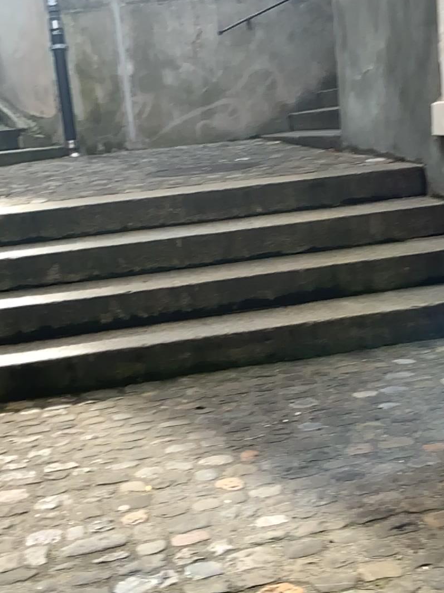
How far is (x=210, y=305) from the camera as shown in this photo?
3671mm

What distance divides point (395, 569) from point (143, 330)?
185 cm

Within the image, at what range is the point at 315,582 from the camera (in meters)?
1.84

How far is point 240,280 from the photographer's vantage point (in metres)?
3.82

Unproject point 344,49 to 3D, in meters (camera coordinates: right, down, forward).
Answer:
(0.66, -1.33, 4.78)

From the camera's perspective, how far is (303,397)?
2998 mm

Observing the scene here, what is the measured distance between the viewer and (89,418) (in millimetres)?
2990

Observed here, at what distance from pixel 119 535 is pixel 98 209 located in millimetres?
2339

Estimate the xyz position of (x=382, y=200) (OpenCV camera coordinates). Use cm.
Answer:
(77, -46, 426)

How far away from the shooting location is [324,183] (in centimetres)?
439

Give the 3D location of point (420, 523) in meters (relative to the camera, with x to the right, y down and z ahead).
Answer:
(0.45, 0.51, 2.04)

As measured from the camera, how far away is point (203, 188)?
4.39m

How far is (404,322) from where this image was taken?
366 cm

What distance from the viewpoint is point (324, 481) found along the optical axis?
2.34m

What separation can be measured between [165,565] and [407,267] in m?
2.22
